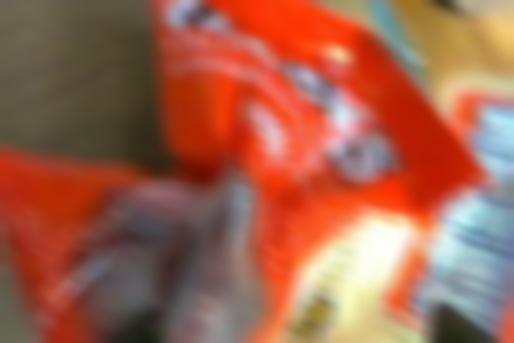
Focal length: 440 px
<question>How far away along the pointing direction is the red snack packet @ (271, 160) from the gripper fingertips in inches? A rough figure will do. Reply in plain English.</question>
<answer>Estimated 2 inches.</answer>
